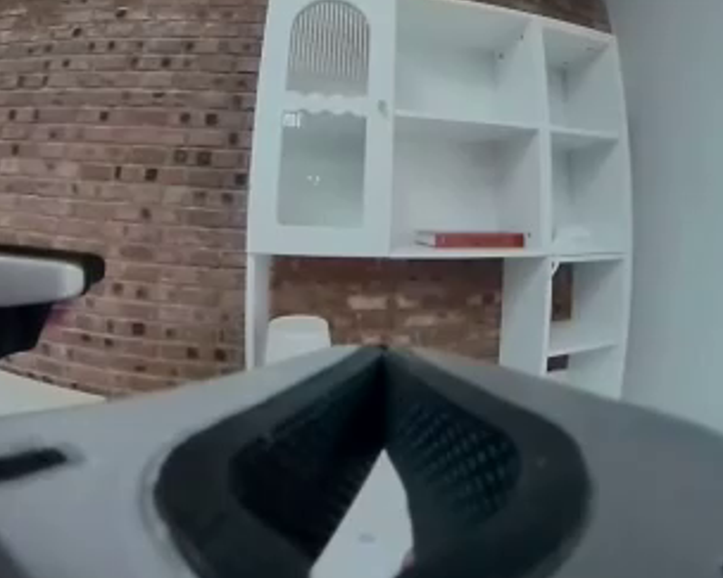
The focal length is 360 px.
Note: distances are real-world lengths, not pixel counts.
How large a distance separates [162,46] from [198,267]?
701mm

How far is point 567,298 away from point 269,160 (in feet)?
3.53

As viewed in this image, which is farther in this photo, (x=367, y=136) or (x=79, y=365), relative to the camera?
(x=79, y=365)

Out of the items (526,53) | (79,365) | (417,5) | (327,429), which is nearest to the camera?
(327,429)

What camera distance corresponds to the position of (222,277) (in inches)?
41.55

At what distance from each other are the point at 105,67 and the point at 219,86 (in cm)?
40.8

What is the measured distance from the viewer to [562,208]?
41.48 inches

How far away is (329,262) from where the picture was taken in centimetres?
107.6

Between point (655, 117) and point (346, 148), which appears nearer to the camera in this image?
point (346, 148)

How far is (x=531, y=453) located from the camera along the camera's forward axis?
6.2 centimetres

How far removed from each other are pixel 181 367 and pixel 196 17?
1.09 metres

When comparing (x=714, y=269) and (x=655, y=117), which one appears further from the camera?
(x=655, y=117)

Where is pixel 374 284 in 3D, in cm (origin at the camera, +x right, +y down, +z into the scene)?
(3.9, -1.3, 110.3)

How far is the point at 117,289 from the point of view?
102.8 centimetres

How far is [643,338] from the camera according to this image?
1125mm

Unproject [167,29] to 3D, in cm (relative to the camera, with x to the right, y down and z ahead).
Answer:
(-64.6, -76.6, 87.2)

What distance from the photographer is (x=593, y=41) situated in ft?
2.45

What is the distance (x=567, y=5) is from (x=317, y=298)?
1445 millimetres

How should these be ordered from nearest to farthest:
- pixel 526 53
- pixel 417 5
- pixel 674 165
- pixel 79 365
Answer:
pixel 417 5
pixel 526 53
pixel 674 165
pixel 79 365

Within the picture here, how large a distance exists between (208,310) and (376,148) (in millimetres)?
705

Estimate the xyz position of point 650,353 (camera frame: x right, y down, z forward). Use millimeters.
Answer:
(997, 292, 1092)

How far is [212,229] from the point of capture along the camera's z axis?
1.02 metres

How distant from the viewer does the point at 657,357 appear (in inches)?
41.83
